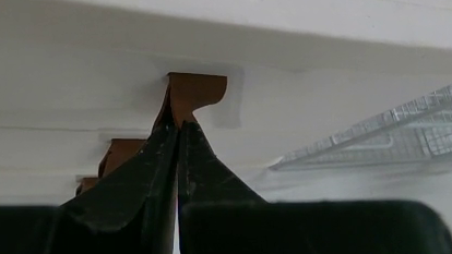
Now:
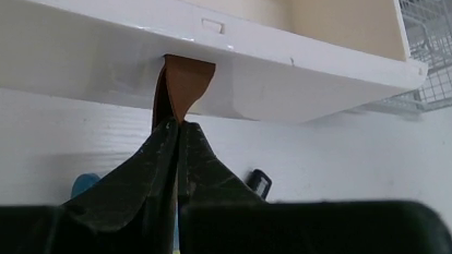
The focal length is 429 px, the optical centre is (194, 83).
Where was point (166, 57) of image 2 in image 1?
moved
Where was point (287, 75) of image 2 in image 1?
moved
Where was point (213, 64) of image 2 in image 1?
moved
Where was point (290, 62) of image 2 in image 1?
moved
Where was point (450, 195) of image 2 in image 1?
out of view
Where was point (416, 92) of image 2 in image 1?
out of view
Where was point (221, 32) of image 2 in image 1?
moved
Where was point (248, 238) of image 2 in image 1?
on the gripper
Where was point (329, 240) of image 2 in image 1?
on the gripper
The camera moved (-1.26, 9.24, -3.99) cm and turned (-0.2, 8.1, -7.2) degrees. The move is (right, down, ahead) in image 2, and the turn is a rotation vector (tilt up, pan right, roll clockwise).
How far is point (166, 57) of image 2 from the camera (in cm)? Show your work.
In image 1: it moved, so can't triangulate
Depth by eye ≈ 14.7 cm
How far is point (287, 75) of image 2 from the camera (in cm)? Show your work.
In image 1: it moved, so can't triangulate
Depth by eye ≈ 16.8 cm
